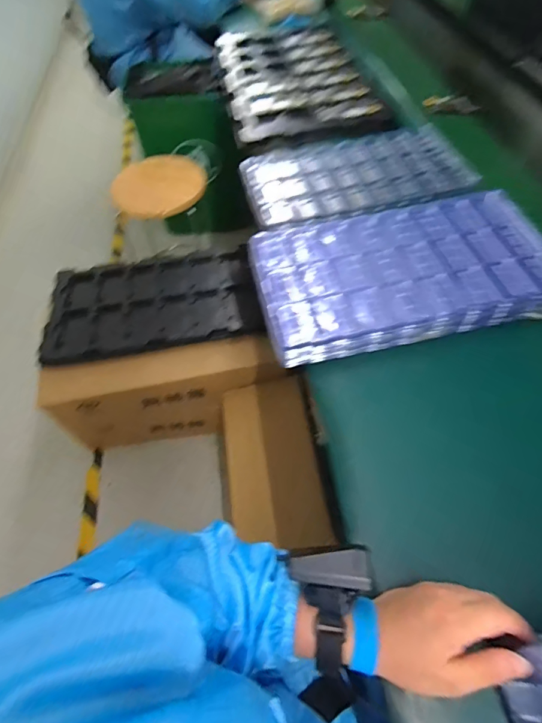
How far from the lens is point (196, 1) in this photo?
49.62 inches

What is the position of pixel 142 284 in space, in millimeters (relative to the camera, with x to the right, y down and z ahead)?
(-363, -219, 1075)

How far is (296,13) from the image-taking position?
45.04 inches

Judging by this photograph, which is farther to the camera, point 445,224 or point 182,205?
point 182,205

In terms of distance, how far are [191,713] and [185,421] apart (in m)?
0.984

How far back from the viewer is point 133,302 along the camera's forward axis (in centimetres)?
101.5

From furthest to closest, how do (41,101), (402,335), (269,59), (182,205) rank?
(41,101) → (182,205) → (269,59) → (402,335)

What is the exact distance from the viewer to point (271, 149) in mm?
791

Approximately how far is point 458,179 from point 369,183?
0.157 m

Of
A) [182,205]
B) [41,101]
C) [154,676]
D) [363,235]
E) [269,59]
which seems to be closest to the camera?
[154,676]

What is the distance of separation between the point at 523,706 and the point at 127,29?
1858 mm

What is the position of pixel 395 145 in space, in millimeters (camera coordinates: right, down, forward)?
(248, -435, 778)

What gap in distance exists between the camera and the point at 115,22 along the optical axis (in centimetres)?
128.4

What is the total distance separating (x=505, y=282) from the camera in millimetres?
528

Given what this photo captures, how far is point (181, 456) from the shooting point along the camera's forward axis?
1.205 metres

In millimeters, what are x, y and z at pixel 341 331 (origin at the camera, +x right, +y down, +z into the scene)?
(89, -40, 507)

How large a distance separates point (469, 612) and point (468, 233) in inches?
18.84

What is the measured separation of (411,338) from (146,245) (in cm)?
136.5

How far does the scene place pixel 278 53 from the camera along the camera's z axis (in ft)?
3.413

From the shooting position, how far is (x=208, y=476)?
1182 millimetres

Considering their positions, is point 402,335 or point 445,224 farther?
point 445,224

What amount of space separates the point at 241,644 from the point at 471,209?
2.076ft

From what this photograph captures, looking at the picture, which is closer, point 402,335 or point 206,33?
point 402,335
